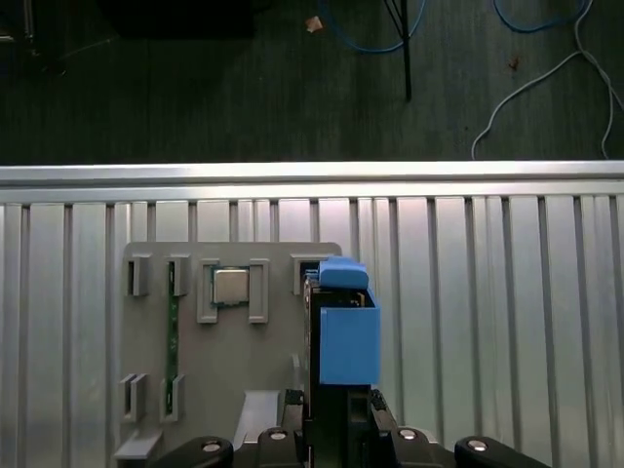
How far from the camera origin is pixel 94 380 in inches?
14.07

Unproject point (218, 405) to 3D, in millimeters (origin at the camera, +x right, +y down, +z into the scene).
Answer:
(-87, 156, 358)

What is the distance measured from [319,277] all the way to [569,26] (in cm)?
163.5

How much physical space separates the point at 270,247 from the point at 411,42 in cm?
116.4

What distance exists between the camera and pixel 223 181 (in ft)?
1.254

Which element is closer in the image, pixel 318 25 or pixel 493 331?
pixel 493 331

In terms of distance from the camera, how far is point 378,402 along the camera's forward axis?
0.136 metres

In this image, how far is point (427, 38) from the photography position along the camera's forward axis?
4.148ft

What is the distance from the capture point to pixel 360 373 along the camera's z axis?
12.3 cm

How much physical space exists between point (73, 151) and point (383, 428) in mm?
1338

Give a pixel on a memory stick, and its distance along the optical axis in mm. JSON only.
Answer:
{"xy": [173, 332], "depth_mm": 345}

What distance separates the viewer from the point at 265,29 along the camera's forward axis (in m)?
1.226

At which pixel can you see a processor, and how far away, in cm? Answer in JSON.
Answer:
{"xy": [231, 287], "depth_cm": 35.6}

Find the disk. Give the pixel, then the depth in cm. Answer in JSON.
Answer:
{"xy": [346, 336], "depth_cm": 12.3}

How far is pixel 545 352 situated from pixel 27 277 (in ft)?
1.683

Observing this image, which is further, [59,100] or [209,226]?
[59,100]

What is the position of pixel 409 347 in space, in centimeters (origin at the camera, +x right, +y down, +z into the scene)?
(9.7, 10.8, 38.0)

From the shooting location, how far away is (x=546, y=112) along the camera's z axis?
50.17 inches

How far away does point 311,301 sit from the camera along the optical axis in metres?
0.133

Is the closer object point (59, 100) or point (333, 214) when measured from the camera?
point (333, 214)

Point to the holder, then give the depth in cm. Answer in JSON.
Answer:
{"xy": [235, 391], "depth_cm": 36.0}
